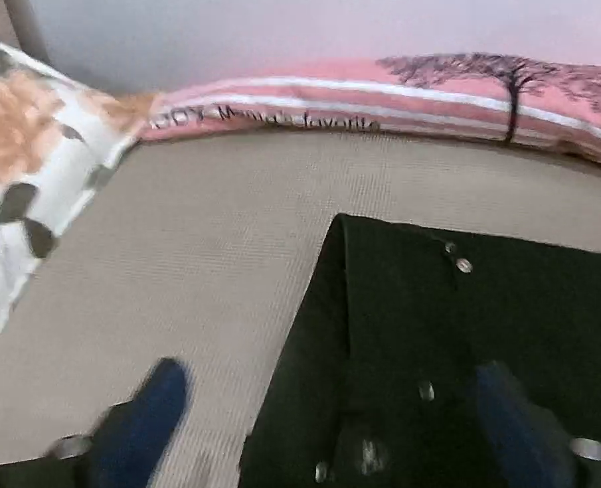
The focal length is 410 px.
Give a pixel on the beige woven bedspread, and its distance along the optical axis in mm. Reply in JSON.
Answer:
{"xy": [208, 254], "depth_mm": 316}

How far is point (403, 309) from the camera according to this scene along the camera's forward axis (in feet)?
0.81

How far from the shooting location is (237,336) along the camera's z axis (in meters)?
0.27

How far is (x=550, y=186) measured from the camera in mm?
317

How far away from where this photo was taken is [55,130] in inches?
14.16

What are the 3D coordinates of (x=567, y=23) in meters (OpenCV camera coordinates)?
(0.324, -0.277, 0.373)

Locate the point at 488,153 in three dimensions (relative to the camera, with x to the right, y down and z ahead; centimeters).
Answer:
(17.5, -8.7, 35.0)

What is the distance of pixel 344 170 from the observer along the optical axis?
35.6cm

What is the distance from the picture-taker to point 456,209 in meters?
0.31

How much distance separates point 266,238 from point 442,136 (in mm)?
197

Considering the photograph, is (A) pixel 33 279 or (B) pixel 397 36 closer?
(A) pixel 33 279

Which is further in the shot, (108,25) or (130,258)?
(108,25)

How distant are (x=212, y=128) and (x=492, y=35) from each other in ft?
1.19

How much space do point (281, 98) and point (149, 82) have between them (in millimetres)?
404

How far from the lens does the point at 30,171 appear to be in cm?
33.4

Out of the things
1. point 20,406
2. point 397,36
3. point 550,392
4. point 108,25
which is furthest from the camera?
point 108,25

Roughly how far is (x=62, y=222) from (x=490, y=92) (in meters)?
0.42

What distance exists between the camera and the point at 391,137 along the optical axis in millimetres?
378
